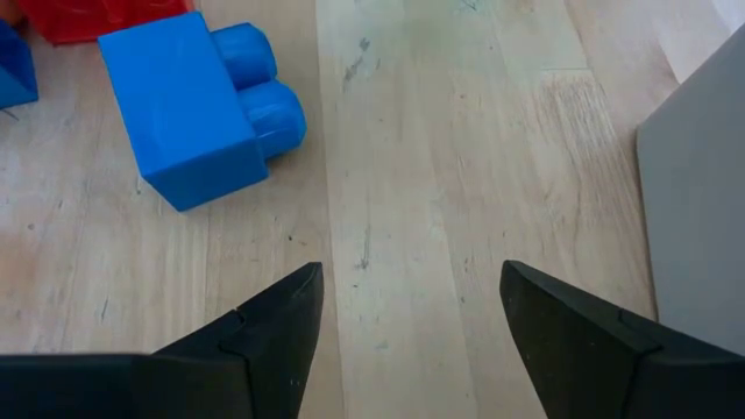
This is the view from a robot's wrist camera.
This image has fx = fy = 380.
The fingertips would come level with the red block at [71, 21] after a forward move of 0.086 metres.
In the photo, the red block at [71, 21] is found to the left of the gripper.
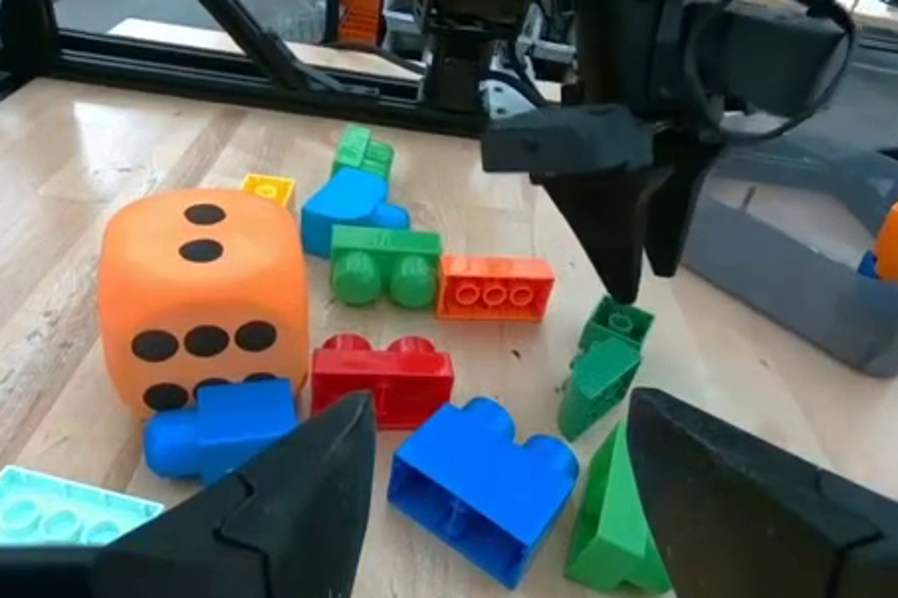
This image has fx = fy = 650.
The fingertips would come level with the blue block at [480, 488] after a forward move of 0.110 metres.
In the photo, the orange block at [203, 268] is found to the left of the gripper.
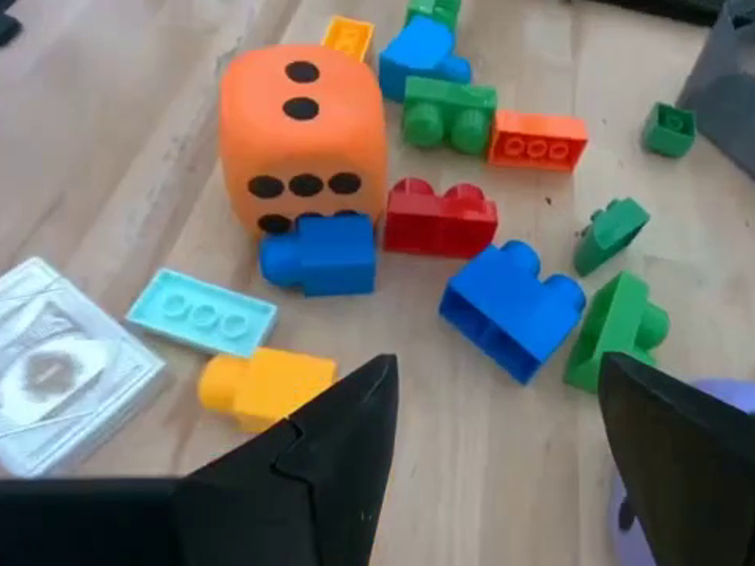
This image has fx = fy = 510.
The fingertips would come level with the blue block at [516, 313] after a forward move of 0.145 metres.
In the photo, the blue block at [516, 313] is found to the right of the gripper.
